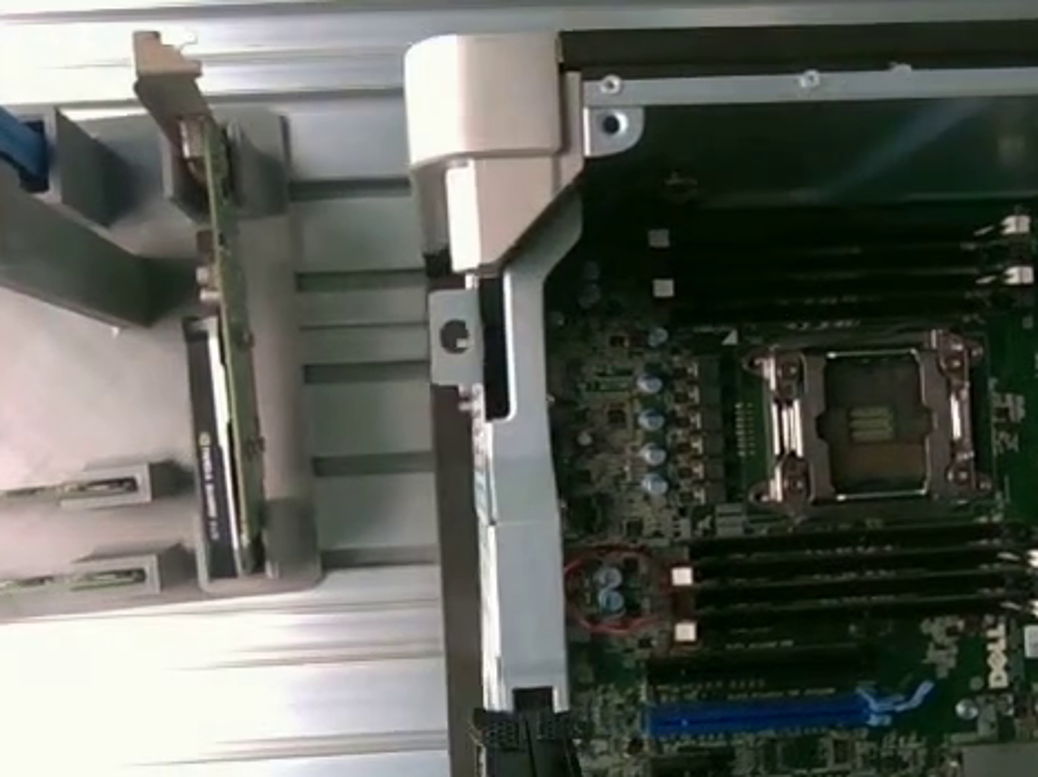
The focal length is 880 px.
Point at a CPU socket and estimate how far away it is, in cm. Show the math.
Location: (867, 412)
Opposite edges: (769, 429), (969, 415)
Span in the image = sqrt((969 - 769)^2 + (429 - 415)^2) = 200 px
Actual span ≈ 8.4 cm
Depth = focal length * actual span / span in the image = 880 * 8.4 / 200 = 37.0 cm
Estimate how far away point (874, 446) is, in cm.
36.1
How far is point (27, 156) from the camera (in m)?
0.32
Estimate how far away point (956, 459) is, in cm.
36.0
